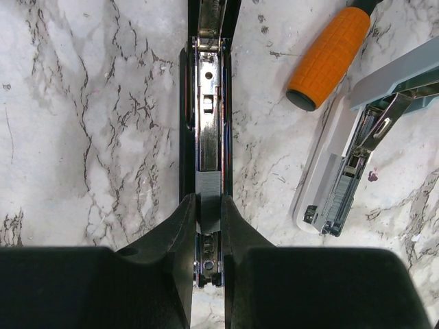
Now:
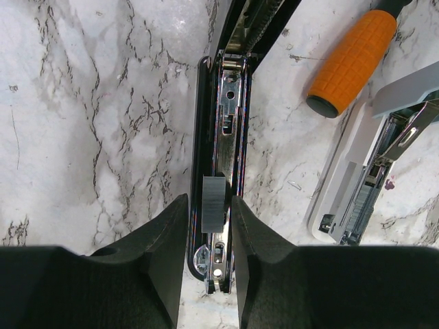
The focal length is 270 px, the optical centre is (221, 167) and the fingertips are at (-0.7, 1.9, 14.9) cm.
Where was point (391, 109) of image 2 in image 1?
[365, 101]
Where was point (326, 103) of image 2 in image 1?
[304, 96]
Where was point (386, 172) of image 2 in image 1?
[365, 163]
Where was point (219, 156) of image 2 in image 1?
[201, 143]
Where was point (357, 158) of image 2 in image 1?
[337, 150]
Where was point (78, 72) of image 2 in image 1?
[68, 71]
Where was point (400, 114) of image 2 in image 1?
[378, 107]
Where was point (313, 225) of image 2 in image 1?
[298, 217]
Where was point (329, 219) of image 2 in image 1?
[313, 210]
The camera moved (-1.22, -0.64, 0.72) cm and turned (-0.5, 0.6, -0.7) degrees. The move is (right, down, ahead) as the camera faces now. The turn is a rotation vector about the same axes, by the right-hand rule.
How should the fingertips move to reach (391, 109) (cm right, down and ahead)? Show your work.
Match in image 1: (365, 101)
Lens distortion: small
Corrected for the turn = (365, 101) rotated by (0.5, -0.6, 0.7) degrees = (362, 101)
Parallax in x = 362 - 391 = -29 px
Pixels from centre = 362 - 221 = 141 px
Depth = (focal length · move right - pixels from centre · move ahead) / parallax = (270 · (-1.22) - 141 · 0.72) / (-29) = (-329.4 - 101.52) / (-29) = -430.92 / (-29) = 14.9 cm
Right of the camera ≈ 9.5 cm
Down from the camera ≈ -3.3 cm
From the fingertips = (right, down, depth) - fingertips = (9.5, -3.3, 14.9) - (-0.7, 1.9, 14.9) = (10.2, -5.2, 0.0) cm
Between the fingers? no
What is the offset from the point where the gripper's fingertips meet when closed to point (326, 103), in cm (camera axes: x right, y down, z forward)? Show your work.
Match in image 1: (304, 96)
Lens distortion: small
Corrected for the turn = (304, 96) rotated by (0.5, -0.6, 0.7) degrees = (302, 95)
Parallax in x = 302 - 326 = -24 px
Pixels from centre = 302 - 221 = 81 px
Depth = (focal length · move right - pixels from centre · move ahead) / parallax = (270 · (-1.22) - 81 · 0.72) / (-24) = (-329.4 - 58.32) / (-24) = -387.72 / (-24) = 16.2 cm
Right of the camera = (x - centre x) · depth / focal length = (326 - 221) · 16.2 / 270 = 6.3 cm
Down from the camera = (y - centre y) · depth / focal length = (103 - 167) · 16.2 / 270 = -3.8 cm
From the fingertips = (right, down, depth) - fingertips = (6.3, -3.8, 16.2) - (-0.7, 1.9, 14.9) = (7.0, -5.7, 1.3) cm
Between the fingers? no
